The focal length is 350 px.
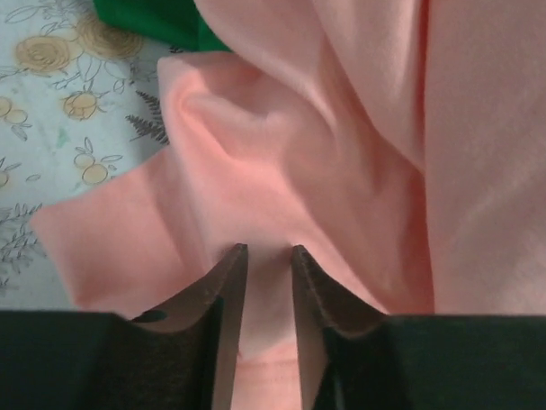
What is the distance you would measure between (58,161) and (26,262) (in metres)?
0.054

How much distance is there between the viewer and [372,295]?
16.8cm

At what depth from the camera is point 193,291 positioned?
0.307 feet

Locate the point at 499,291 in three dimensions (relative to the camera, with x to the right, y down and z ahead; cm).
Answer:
(7.4, 2.8, 11.2)

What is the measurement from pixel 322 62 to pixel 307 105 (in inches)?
0.76

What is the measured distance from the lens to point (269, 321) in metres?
0.160

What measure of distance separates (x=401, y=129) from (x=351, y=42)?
0.034 m

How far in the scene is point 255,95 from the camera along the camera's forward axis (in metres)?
0.160

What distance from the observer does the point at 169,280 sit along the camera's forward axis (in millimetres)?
176

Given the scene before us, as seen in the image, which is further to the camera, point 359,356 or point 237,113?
point 237,113

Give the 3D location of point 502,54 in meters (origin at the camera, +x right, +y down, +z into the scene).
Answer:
(0.064, -0.042, 0.096)

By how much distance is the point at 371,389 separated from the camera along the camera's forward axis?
0.037 meters

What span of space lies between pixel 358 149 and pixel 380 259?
5.5 cm

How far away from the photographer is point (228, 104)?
154 millimetres

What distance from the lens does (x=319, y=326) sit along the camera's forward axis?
68mm

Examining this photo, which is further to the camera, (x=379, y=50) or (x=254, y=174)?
(x=254, y=174)

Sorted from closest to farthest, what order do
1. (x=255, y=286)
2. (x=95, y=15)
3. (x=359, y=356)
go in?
(x=359, y=356) → (x=255, y=286) → (x=95, y=15)

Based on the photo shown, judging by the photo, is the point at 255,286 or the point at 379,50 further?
the point at 255,286

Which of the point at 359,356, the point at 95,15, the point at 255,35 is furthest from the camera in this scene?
the point at 95,15

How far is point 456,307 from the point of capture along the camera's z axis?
0.417 ft

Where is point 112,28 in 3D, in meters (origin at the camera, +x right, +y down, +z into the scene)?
(-0.103, -0.113, 0.224)

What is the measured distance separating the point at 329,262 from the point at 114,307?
0.104m
